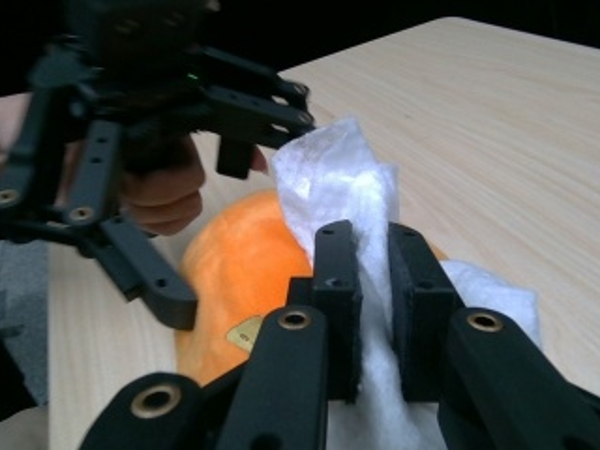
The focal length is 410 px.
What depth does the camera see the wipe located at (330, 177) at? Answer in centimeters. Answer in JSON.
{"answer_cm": 12.6}
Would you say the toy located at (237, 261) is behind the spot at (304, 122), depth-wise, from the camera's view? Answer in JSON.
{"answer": false}
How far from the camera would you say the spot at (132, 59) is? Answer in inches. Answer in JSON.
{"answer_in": 6.6}
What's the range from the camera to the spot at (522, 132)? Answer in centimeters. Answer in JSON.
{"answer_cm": 35.1}
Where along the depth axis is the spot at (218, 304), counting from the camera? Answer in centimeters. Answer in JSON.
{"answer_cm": 10.8}
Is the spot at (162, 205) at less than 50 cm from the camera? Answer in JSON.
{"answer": true}
